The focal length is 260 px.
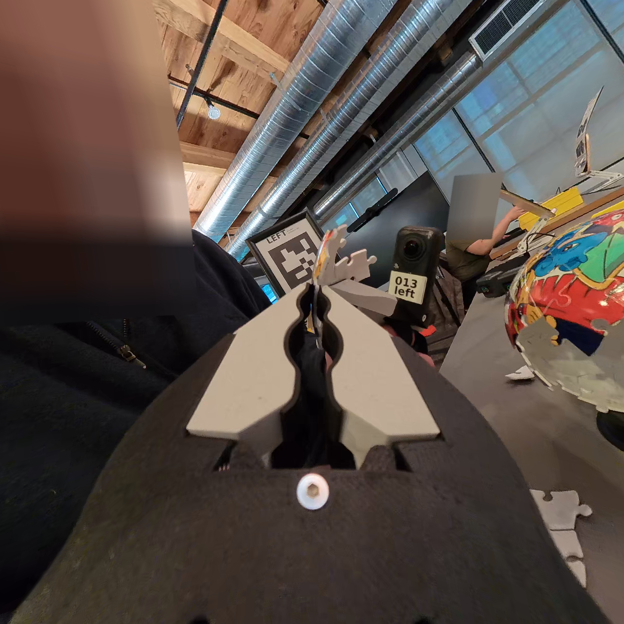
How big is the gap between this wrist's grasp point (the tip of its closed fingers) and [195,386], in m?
0.092

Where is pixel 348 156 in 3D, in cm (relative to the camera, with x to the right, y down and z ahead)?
(65.4, -275.0, 463.9)

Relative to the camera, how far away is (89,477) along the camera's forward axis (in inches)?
7.98

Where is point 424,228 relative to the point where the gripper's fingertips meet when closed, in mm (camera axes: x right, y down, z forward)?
(115, -70, 114)

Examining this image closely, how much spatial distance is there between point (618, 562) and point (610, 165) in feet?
17.555

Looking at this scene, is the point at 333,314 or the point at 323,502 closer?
the point at 323,502

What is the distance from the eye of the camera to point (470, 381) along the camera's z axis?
1.118ft

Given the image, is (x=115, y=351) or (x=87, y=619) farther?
(x=115, y=351)

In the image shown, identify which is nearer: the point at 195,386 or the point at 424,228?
the point at 195,386

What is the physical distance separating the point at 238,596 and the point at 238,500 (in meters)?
0.012

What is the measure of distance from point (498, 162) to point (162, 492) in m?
5.392

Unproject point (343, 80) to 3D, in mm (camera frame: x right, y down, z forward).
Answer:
(380, -2778, 3137)

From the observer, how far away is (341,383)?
0.077m

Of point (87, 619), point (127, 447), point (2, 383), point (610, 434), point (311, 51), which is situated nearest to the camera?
point (87, 619)

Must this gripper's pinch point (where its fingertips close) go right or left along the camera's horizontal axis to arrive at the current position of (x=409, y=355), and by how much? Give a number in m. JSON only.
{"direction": "right", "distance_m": 0.032}

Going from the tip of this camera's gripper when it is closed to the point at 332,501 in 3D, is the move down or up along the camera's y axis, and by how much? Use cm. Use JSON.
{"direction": "down", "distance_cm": 5.0}

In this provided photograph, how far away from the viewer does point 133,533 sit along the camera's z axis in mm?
44

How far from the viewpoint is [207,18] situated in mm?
1960

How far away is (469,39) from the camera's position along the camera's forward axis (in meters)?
3.186

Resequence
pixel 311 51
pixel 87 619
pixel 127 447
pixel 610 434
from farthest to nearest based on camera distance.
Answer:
pixel 311 51 > pixel 610 434 > pixel 127 447 > pixel 87 619

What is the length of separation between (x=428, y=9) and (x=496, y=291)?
3.178 m

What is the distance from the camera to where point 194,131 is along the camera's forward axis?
114.63 inches

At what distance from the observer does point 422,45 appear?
2606 millimetres

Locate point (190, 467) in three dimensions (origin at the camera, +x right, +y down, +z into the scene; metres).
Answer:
(-0.026, 0.034, 0.057)

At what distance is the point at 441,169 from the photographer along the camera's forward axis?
439.8 cm

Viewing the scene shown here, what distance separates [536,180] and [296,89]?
11.984ft

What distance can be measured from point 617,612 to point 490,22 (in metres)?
4.984
